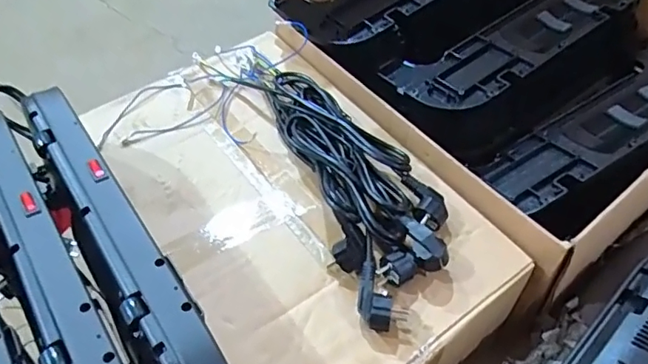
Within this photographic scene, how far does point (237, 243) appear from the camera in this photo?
0.62m

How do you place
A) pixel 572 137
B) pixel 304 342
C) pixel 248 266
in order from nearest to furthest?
pixel 304 342, pixel 248 266, pixel 572 137

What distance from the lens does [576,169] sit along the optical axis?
693mm

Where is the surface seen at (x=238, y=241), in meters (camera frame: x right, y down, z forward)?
(-0.100, 0.070, 0.618)

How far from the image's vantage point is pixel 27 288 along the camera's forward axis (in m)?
0.43

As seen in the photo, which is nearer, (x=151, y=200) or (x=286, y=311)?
(x=286, y=311)

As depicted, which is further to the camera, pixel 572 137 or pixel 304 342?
pixel 572 137

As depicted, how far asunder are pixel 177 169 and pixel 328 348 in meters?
0.31

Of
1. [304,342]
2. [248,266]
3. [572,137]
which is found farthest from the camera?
[572,137]

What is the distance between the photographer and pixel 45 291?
1.406ft

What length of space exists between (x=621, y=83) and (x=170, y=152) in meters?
0.69

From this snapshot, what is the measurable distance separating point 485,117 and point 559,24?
0.24 metres

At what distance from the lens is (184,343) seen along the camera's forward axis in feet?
1.32

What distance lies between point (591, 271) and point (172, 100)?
0.61 m

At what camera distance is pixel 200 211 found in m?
0.65

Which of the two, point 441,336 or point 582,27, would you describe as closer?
point 441,336

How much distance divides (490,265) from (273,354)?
0.25m

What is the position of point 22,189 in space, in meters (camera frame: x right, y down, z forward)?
(-0.286, 0.007, 0.502)

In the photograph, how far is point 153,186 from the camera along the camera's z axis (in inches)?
25.99

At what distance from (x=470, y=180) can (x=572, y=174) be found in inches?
6.10

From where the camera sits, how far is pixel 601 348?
53.0 cm

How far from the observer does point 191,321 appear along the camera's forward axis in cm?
41.7

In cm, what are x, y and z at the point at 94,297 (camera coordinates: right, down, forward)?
(-18.9, 9.5, 43.4)
